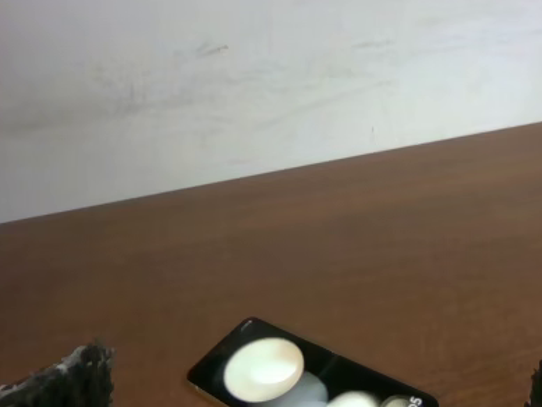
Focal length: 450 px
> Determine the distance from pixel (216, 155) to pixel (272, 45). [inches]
6.3 in.
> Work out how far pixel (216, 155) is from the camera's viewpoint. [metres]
0.624 m.
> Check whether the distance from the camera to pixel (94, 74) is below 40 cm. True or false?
False.
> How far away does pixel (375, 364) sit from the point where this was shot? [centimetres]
30.5 cm.
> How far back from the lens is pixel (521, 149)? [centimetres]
54.2 cm.
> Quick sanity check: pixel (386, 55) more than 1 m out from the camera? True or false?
False.
